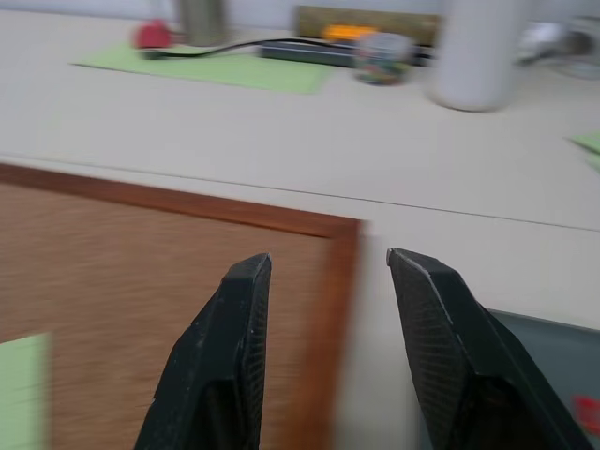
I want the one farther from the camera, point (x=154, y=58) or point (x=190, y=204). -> point (x=154, y=58)
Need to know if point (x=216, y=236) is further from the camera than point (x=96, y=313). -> Yes
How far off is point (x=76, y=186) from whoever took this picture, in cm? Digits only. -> 23.8
